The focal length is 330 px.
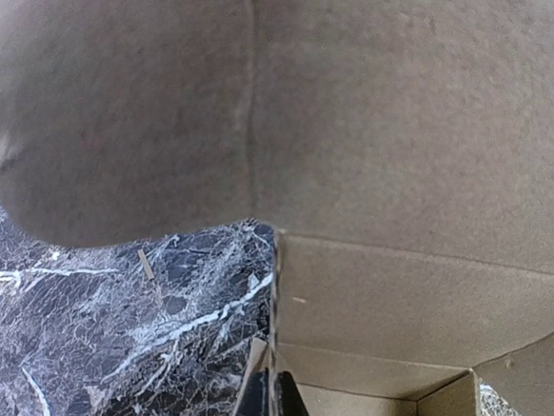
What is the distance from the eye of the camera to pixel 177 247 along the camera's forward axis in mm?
249

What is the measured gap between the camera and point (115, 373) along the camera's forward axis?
172 mm

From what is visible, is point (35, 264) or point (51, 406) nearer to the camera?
point (51, 406)

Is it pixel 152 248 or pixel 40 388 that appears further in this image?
pixel 152 248

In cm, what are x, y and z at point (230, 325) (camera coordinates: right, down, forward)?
(-3.1, 7.9, 20.9)

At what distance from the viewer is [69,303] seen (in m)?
0.20

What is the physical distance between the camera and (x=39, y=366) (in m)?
0.16

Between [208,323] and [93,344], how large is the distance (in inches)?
3.26

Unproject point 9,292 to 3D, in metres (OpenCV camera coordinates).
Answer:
(-0.215, 0.068, 0.195)

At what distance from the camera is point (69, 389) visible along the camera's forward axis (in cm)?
15.7

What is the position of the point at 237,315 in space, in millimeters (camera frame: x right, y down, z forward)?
(-27, 74, 215)

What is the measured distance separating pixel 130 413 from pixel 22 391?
0.08 m

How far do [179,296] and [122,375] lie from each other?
7.0 centimetres

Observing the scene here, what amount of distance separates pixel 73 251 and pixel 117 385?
12.1 cm

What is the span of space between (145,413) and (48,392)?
70mm

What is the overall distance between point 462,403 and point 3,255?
357 mm

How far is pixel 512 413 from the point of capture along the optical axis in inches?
6.45

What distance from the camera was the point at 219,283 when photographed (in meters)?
0.23

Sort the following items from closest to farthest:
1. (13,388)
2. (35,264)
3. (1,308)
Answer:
(13,388) → (1,308) → (35,264)

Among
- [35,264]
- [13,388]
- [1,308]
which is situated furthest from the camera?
[35,264]

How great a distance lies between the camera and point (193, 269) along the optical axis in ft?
0.78

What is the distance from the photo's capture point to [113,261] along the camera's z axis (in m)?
0.23
